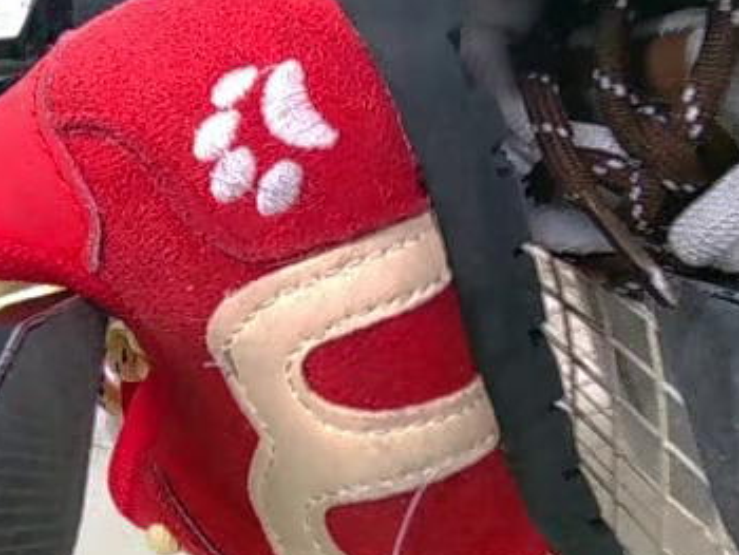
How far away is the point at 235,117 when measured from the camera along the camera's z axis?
9.2 cm

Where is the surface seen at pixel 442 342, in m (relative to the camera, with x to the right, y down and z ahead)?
(0.008, 0.008, 0.099)

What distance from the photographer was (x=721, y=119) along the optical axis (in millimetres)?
98

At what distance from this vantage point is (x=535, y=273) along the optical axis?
0.319 feet

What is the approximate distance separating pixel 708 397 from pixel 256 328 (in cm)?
5.1

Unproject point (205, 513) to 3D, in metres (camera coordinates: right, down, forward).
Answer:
(-0.023, 0.032, 0.111)

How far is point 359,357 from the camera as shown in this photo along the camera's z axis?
0.099m

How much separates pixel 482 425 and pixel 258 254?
0.115ft

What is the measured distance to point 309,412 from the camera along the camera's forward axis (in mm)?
101

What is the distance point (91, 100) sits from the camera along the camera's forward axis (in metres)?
0.089

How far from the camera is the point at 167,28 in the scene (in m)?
0.092

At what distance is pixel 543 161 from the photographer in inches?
4.55

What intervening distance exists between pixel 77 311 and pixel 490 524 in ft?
0.192

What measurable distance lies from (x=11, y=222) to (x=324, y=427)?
44 mm

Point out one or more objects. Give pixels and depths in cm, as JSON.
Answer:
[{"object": "red shoe", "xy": [286, 304], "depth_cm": 9.5}]
